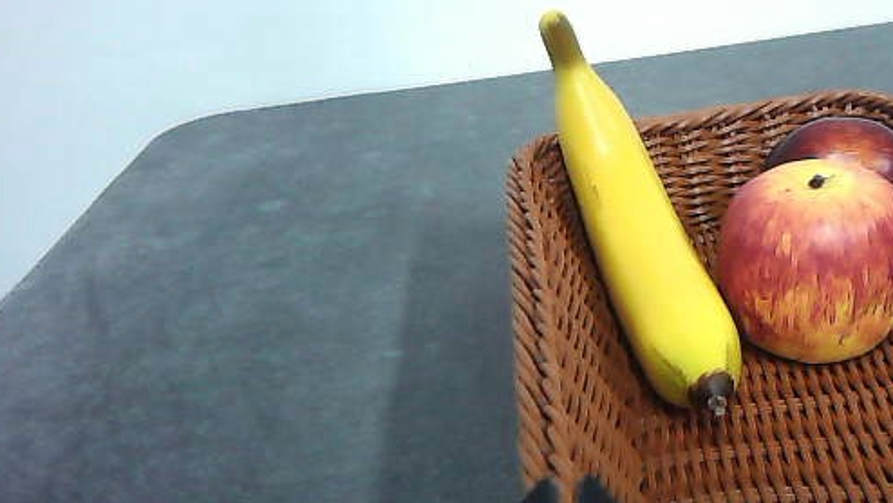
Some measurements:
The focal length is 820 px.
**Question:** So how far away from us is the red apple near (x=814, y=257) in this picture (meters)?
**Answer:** Approximately 0.282 m.

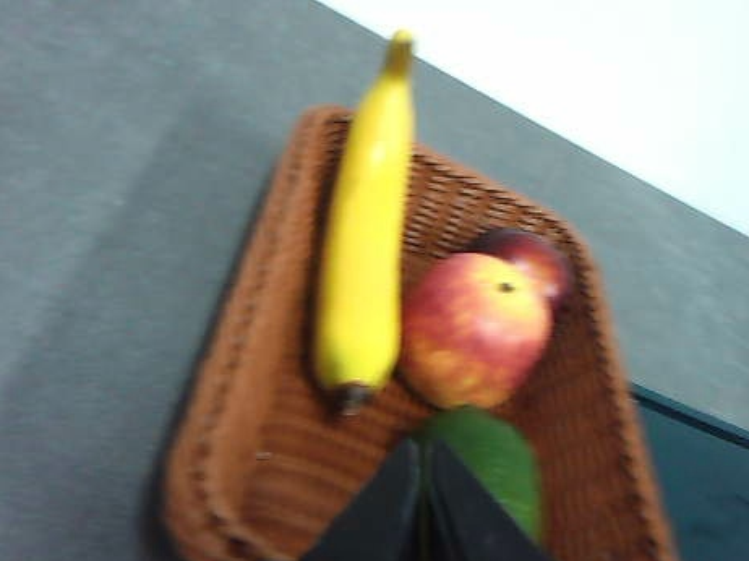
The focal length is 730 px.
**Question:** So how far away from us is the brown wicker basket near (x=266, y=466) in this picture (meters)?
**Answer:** Approximately 0.290 m.

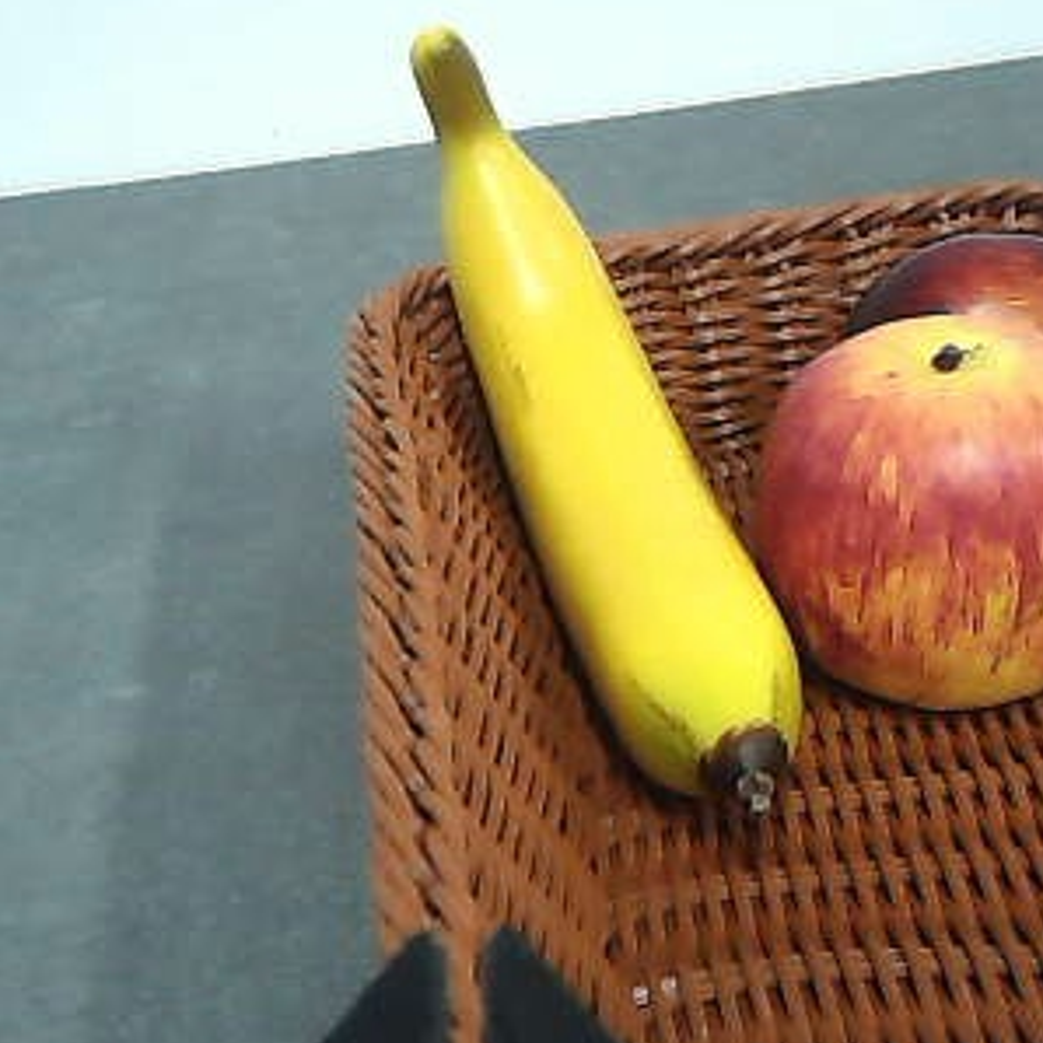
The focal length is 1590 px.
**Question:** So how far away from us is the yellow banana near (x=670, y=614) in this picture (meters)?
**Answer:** Approximately 0.284 m.

